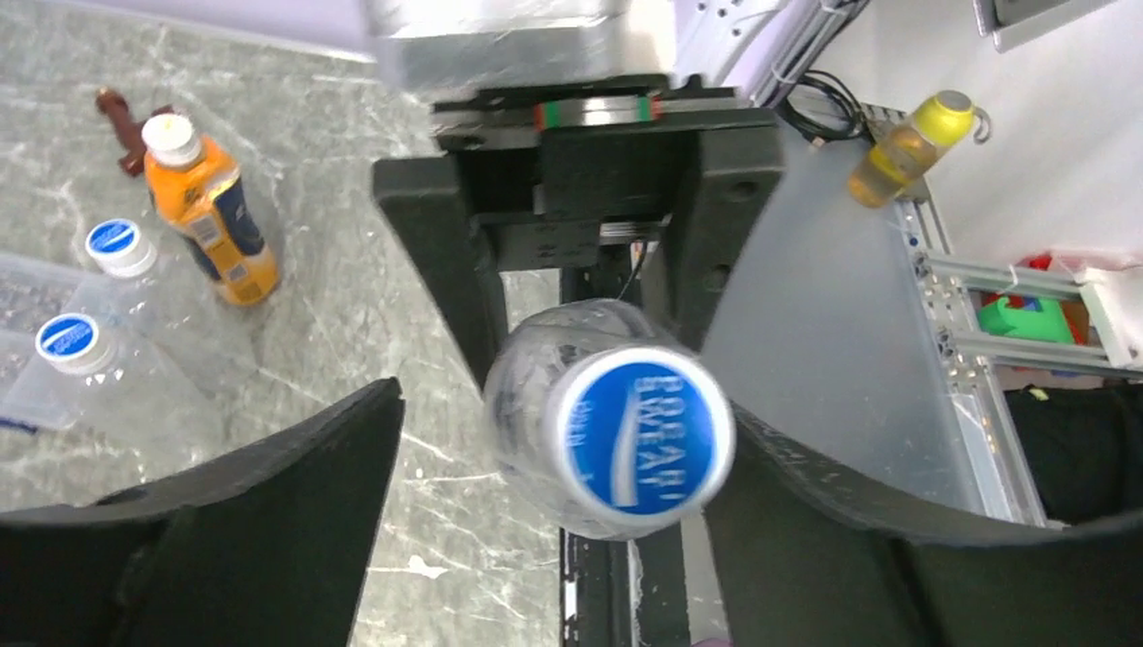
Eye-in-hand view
**Question:** With equal real widths, which would appear wider in the image: the blue-and-white cap at <636, 417> or the white cap at <173, 140>?
**Answer:** The blue-and-white cap

**Question:** In the OpenGL convention, where the camera looks down the negative z axis, which object has a z value nearer to zero, the blue-and-white cap at <636, 417> or the orange bottle at <192, 171>?
**Answer:** The blue-and-white cap

**Question:** If the arm swaps the places of the blue-and-white cap at <636, 417> and the white cap at <173, 140>, which way does the white cap at <173, 140> travel in the image, right or left?
**Answer:** Right

**Question:** If objects are stored in an array ordered by image column, with index 0 at the left, which gets the last index: the blue-and-white cap at <636, 417> or the orange bottle at <192, 171>?
**Answer:** The blue-and-white cap

**Question:** In a smallest-to-largest lineup, would putting the orange bottle at <192, 171> before the blue-and-white cap at <636, 417> be a mistake?
**Answer:** Yes

